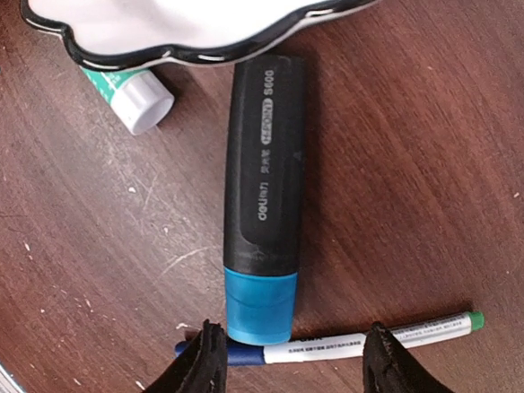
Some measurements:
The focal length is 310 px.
From the wrist camera, does the pen near (460, 325) show up left or right of the gripper?
Answer:
right
how far is the white scalloped dish near (183, 6) off the gripper centerline, left or right? Use cm. Just the number. Use signs: + is right.
Answer:
-3.9
how far in front of the tool tip is the white scalloped dish near (183, 6), along the approach
Use cm. Just the number.
Answer:
4.6
Along the gripper's own up/down axis, how far is the pen near (460, 325) from the gripper's pointing line? Use cm. Just the number. Positive means down.
Answer:
1.9
2.3 cm forward along the gripper axis — would that still leave it short of the pen near (460, 325)? Answer yes or no.
Answer:
No
In the gripper's frame of reference, is the white scalloped dish near (183, 6) up or down from the jaws' axis, and how much? Use cm. Just the number. Positive means down.
Answer:
-10.5
